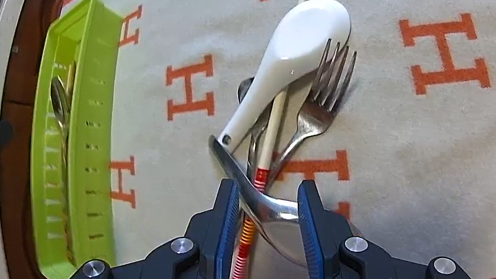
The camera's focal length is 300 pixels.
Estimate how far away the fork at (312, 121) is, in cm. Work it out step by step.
Real size ~ 1.9 cm
Edge pixels: (297, 114), (328, 128)
Apparent size = sqrt((328 - 297)**2 + (128 - 114)**2) = 34 px
Distance = focal length * real size / apparent size = 300 * 1.9 / 34 = 16.8 cm
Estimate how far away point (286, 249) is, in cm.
14.4
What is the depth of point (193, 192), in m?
0.200
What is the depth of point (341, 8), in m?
0.166
